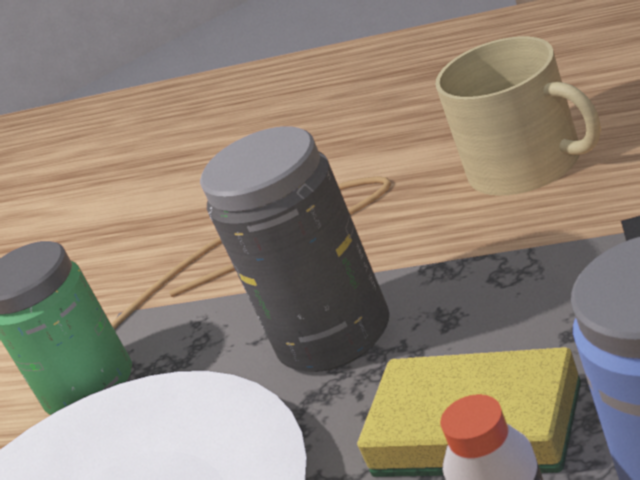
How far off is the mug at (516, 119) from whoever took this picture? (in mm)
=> Around 872 mm.
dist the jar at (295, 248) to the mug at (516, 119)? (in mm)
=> Around 215 mm.
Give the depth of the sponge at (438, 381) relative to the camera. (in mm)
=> Around 717 mm.
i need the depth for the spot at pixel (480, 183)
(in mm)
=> Around 919 mm.
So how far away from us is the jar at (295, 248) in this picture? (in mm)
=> Around 753 mm.
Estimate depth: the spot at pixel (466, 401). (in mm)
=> Around 591 mm.
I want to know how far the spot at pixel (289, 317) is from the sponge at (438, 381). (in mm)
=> Around 114 mm.
